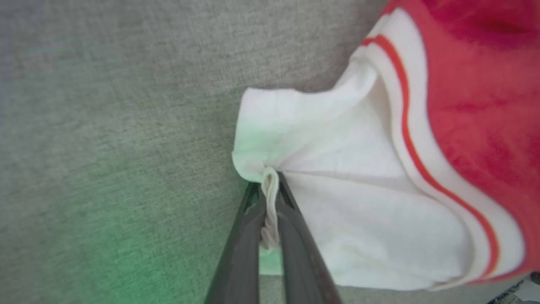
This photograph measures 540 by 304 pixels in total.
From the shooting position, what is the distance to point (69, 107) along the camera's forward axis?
0.199 feet

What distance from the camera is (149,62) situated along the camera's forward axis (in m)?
0.062

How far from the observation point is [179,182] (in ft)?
0.228

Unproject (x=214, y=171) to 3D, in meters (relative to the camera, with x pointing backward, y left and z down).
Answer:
(-0.074, 0.020, 0.009)

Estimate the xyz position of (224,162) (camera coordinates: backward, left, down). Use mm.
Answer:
(-75, 16, 6)

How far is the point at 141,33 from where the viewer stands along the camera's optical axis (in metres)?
0.061

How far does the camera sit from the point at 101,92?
6.2 cm

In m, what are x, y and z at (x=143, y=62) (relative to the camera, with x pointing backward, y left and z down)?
(-0.062, 0.039, -0.025)

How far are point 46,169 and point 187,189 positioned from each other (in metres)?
0.044

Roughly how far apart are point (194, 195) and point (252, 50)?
0.175ft

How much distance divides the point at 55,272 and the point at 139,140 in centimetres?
5.7

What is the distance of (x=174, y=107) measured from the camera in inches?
2.57

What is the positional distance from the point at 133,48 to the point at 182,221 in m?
0.058

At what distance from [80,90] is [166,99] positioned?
2.6 cm

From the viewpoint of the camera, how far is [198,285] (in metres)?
0.077

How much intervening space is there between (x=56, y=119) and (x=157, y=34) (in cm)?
4.1

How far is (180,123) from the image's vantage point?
0.218 ft

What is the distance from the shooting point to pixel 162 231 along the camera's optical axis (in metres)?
0.071
